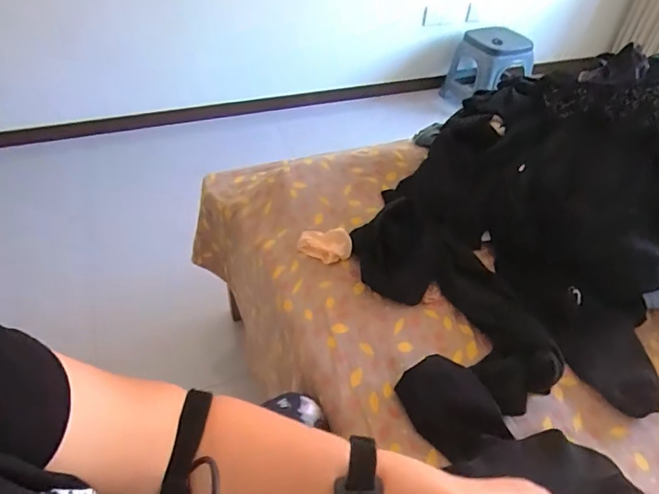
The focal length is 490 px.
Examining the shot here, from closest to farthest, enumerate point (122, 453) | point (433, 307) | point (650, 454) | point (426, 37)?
1. point (122, 453)
2. point (650, 454)
3. point (433, 307)
4. point (426, 37)

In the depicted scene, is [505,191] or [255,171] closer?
[505,191]

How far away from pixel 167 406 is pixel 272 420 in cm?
8.1

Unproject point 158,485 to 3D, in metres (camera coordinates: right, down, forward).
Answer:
(-0.124, 0.173, 0.358)

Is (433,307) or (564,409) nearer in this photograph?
(564,409)

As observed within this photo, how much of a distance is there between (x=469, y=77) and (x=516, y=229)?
5.020ft

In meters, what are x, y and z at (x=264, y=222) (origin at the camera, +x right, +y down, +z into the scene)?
(-0.123, -0.046, 0.939)

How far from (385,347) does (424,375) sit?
0.079 metres

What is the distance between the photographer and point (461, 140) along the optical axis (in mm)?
1014

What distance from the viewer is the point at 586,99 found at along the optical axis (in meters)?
0.852

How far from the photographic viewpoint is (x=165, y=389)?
380 mm

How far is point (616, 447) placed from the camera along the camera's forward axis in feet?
2.146

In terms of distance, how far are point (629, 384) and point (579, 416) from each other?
0.087 meters

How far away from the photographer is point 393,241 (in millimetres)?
905

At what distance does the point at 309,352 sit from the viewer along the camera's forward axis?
75.1 cm

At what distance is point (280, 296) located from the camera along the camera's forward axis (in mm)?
877

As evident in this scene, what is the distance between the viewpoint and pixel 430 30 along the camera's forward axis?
2.185 meters

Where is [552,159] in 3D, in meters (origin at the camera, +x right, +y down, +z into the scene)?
(0.399, -0.157, 0.885)

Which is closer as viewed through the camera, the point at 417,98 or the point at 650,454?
the point at 650,454

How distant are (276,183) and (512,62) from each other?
158.2 centimetres

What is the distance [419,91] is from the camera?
2.294m

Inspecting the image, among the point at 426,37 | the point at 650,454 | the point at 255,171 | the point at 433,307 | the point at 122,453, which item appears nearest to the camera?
the point at 122,453

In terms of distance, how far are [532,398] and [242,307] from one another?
64.7cm
